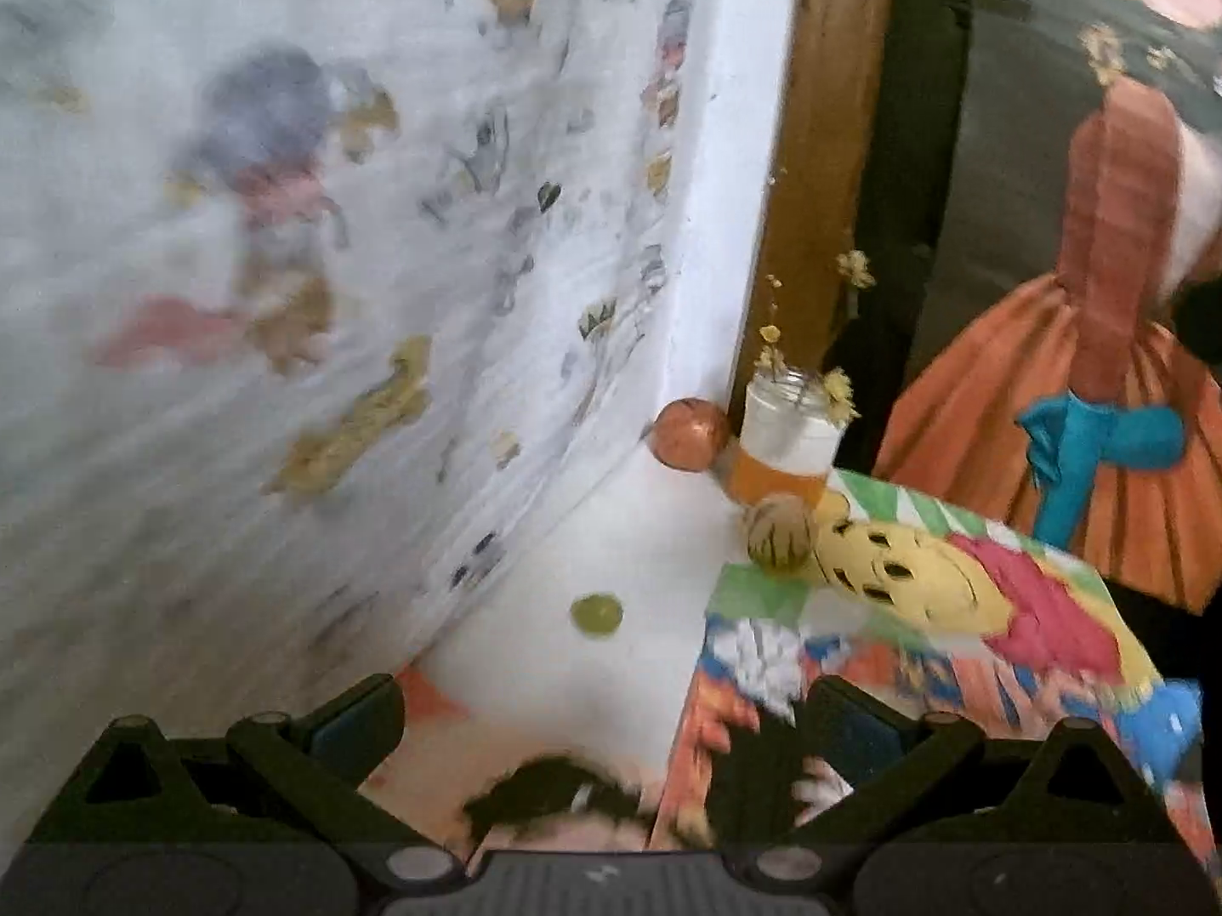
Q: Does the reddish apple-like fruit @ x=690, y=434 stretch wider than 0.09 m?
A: No.
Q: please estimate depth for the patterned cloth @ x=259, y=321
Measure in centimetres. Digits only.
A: 13.1
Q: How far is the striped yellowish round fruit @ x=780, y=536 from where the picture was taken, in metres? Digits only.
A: 0.420
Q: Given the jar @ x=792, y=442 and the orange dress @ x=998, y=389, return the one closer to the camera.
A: jar
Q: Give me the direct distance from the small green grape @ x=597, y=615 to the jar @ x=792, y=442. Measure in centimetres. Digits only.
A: 20.9
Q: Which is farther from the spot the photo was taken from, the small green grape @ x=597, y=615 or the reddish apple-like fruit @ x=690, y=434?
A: reddish apple-like fruit
